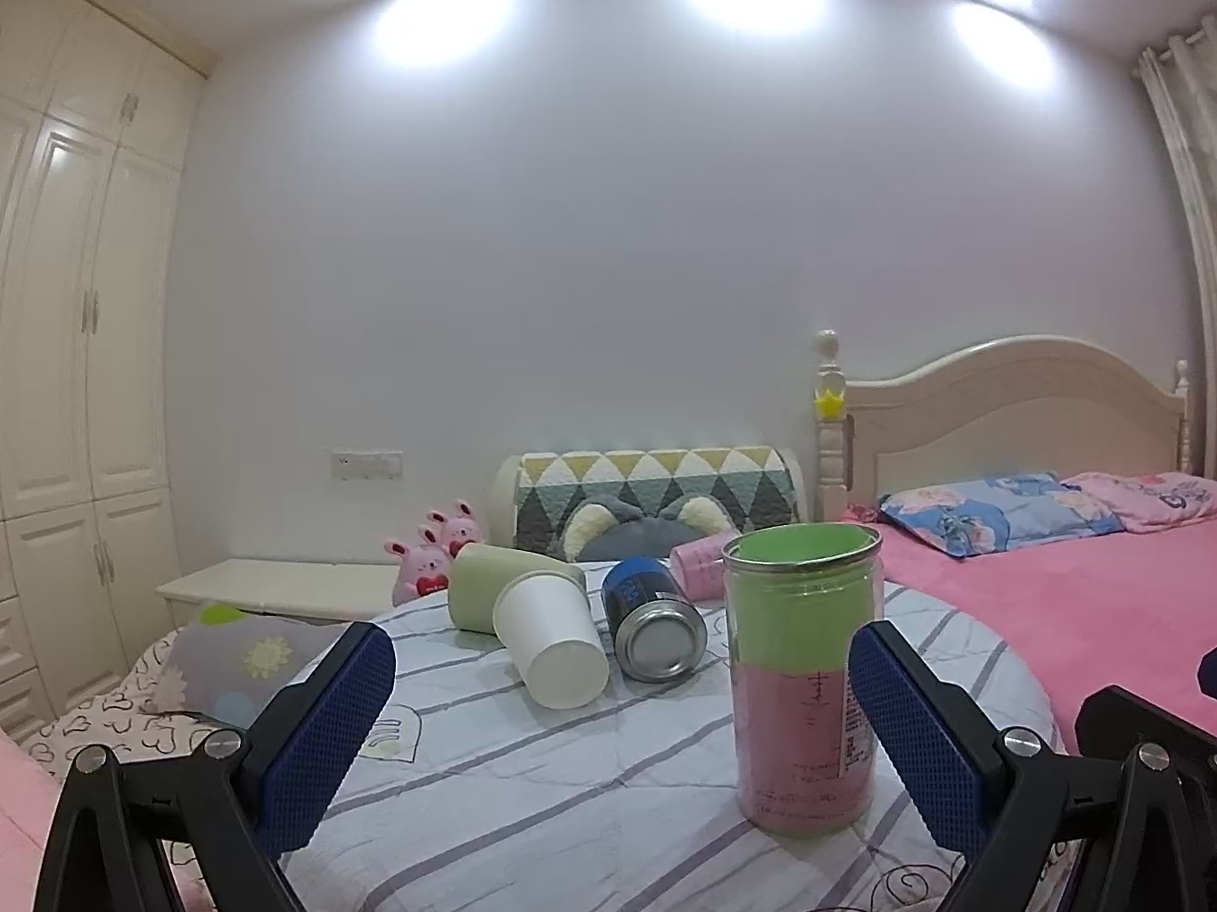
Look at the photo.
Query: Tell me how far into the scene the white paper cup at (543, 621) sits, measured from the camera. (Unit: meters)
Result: Roughly 0.337 meters from the viewpoint.
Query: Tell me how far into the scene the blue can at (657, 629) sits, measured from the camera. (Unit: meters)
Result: Roughly 0.357 meters from the viewpoint.
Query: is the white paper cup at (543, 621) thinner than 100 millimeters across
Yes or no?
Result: yes
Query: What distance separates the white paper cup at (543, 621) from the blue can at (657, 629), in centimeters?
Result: About 7.7 centimeters.
